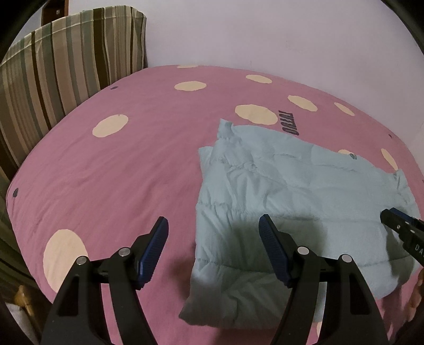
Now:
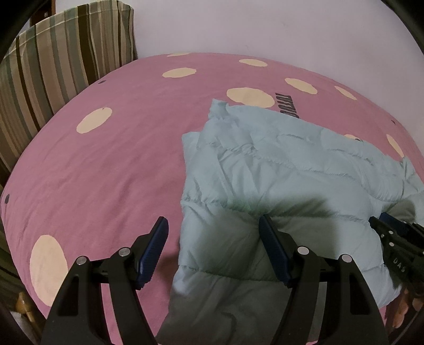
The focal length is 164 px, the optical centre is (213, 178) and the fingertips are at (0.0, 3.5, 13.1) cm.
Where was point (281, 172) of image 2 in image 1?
[275, 186]
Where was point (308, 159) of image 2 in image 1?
[299, 175]
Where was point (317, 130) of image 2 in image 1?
[308, 149]
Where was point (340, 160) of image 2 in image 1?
[331, 174]
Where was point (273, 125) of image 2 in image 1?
[270, 146]
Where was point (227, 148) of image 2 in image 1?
[232, 164]
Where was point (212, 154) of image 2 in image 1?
[220, 168]
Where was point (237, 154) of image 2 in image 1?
[240, 169]
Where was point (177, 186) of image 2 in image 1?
[194, 191]
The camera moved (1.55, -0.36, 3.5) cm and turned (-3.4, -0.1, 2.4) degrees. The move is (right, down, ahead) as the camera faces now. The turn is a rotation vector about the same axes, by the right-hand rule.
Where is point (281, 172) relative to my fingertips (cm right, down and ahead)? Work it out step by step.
In image 1: (275, 186)
Lens distortion: small
Corrected for the turn = (275, 186) rotated by (3.4, 0.1, -2.4) degrees = (275, 174)
Disparity in x = 275 - 281 = -6 px, too small to triangulate
Estimated depth ≈ 13.7 cm
Right of the camera ≈ 6.0 cm
Down from the camera ≈ -0.5 cm
Offset = (right, down, depth) - fingertips = (6.0, -0.5, 13.7) - (0.0, 3.5, 13.1) = (6.0, -4.0, 0.6) cm
Between the fingers? no
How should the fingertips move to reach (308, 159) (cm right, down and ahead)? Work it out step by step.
In image 1: (299, 175)
Lens distortion: too large to triangulate
Estimated depth ≈ 14.8 cm
Right of the camera ≈ 9.7 cm
Down from the camera ≈ -2.0 cm
Offset = (right, down, depth) - fingertips = (9.7, -2.0, 14.8) - (0.0, 3.5, 13.1) = (9.7, -5.5, 1.7) cm
Between the fingers? no
